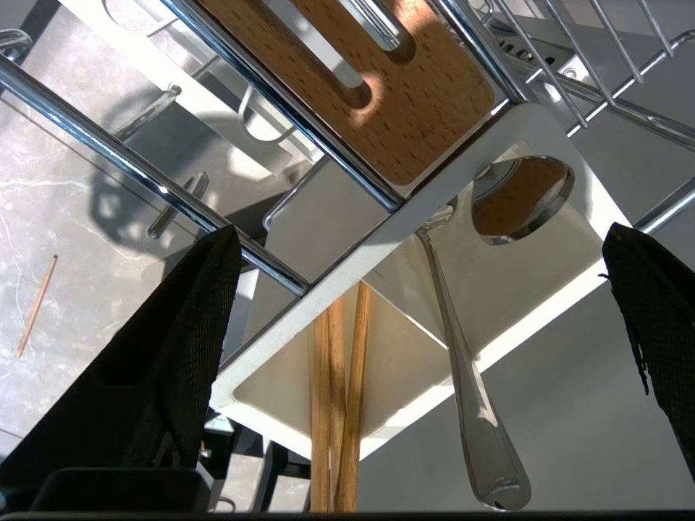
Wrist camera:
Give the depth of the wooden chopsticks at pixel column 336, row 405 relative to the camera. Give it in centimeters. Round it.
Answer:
20 cm
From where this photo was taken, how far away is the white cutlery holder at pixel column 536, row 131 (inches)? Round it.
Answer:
5 in
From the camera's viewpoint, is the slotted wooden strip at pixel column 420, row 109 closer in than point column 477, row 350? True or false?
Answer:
true
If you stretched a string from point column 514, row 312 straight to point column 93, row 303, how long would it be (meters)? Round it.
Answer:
0.87 m
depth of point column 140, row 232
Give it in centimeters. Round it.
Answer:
80 cm
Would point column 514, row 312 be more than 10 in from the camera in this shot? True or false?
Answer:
false
